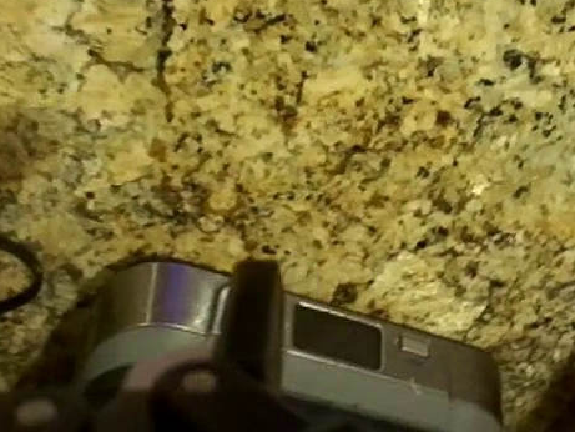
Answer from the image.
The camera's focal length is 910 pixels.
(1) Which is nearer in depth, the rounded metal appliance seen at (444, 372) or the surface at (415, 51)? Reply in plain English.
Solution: That would be the surface at (415, 51).
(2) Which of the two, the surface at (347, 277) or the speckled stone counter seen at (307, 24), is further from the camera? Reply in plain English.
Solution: The surface at (347, 277) is deeper.
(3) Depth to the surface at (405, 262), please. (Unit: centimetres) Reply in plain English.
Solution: Depth: 62.9 cm.
